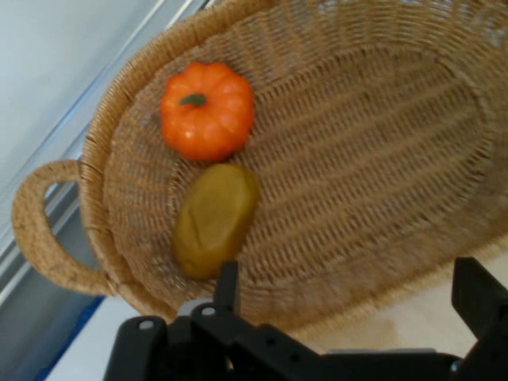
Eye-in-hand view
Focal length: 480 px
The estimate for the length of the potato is 0.089 metres.
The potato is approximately 0.050 metres in width.
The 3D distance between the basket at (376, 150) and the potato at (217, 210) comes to 0.143 metres.
